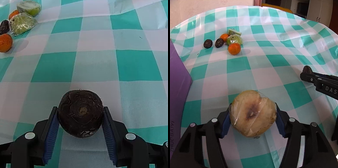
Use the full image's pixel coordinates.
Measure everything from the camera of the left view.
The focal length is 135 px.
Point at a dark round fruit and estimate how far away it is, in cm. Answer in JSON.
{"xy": [80, 116], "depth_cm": 10.4}
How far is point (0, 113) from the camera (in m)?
0.15
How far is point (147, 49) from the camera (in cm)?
18.1
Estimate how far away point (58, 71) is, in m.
0.18
